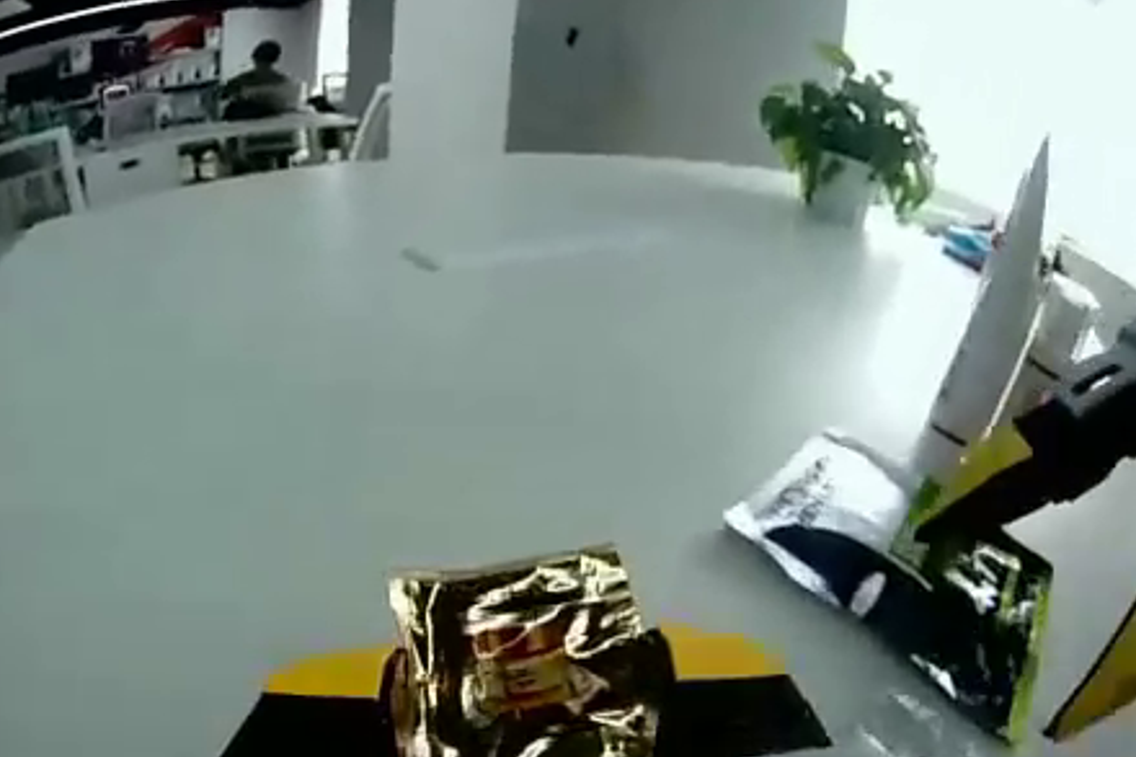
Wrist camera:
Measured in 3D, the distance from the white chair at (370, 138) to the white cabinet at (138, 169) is 0.93 metres.
